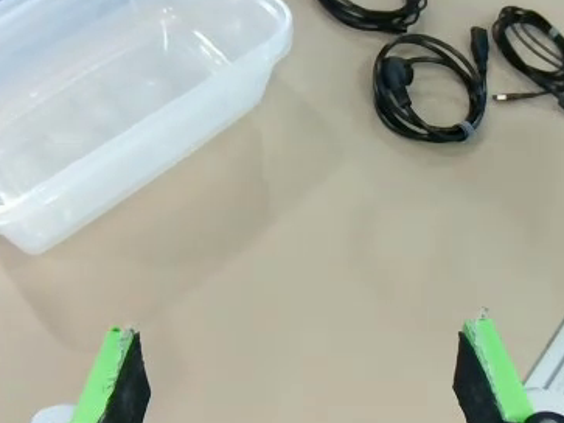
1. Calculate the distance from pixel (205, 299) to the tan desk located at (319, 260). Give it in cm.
10.8
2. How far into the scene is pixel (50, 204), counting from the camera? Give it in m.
0.389
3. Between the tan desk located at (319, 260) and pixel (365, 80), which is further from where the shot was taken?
pixel (365, 80)
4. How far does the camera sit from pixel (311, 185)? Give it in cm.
54.3
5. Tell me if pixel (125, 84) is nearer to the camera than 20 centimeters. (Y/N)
N.
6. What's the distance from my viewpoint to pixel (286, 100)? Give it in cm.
58.6
